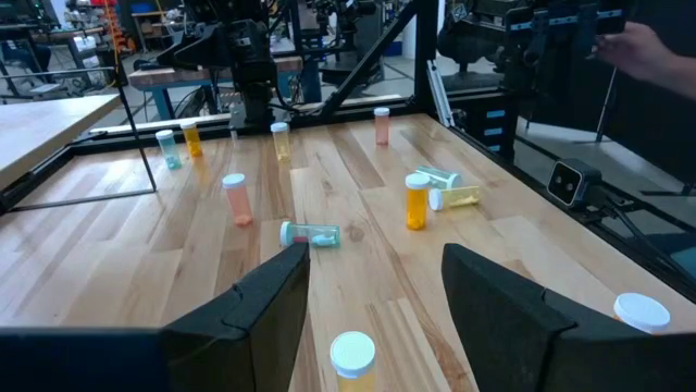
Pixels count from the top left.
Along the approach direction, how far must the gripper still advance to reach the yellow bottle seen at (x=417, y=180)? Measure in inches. 10.6 inches.
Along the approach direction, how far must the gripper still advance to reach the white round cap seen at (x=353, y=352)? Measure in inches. 2.5 inches.
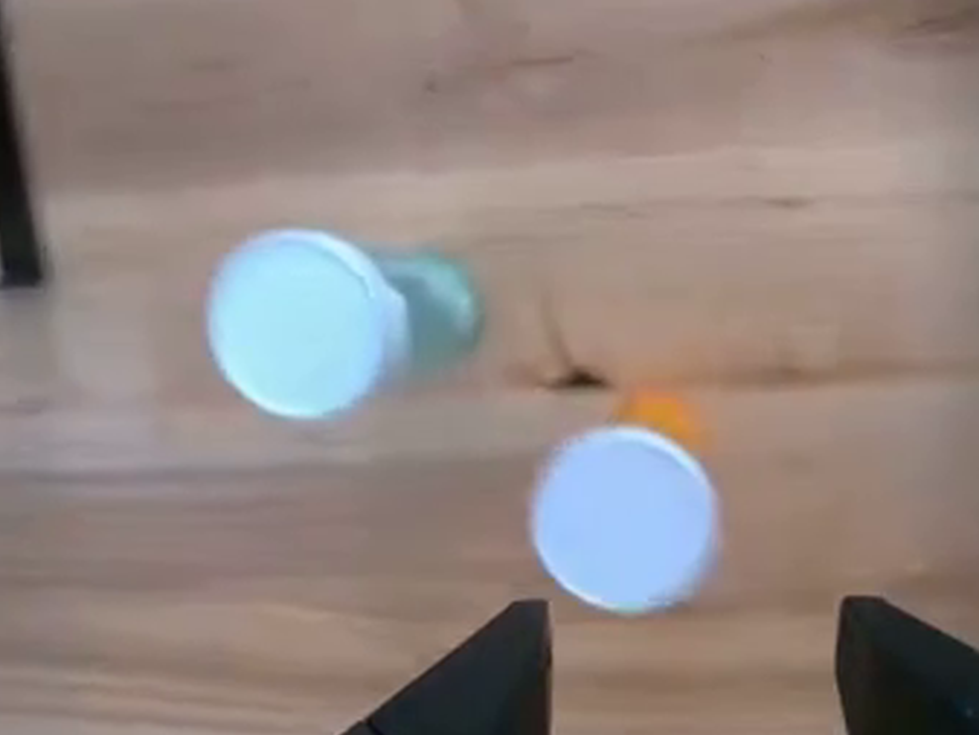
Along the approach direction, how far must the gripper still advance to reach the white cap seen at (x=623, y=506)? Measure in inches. 0.9 inches.
